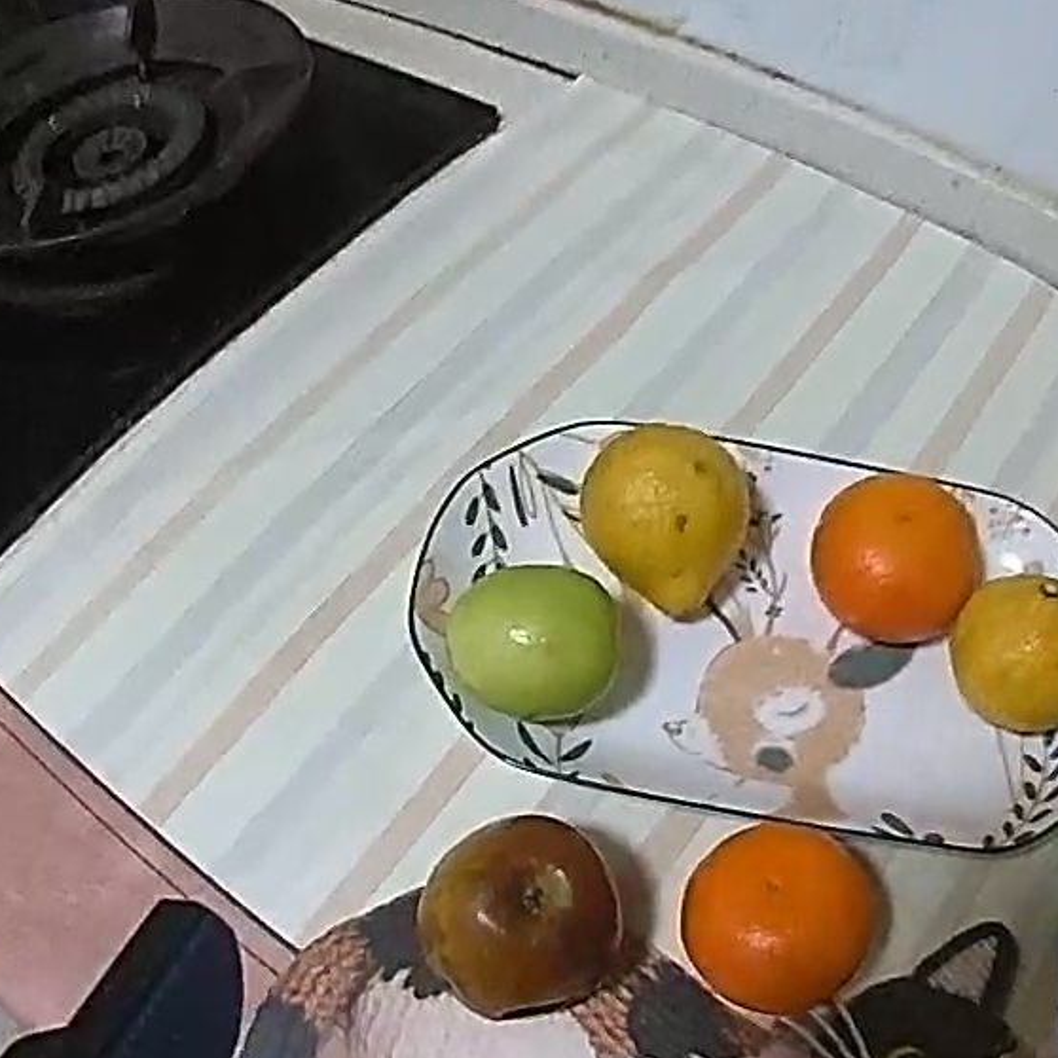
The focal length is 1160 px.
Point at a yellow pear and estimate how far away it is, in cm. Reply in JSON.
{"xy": [664, 518], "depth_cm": 40.8}
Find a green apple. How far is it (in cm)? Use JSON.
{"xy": [537, 641], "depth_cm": 38.4}
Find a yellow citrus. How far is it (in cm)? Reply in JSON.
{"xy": [1024, 651], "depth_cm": 39.1}
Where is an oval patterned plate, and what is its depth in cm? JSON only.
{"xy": [945, 789], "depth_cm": 41.2}
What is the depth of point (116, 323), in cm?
52.6
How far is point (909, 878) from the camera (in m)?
0.405
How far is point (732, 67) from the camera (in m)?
0.593
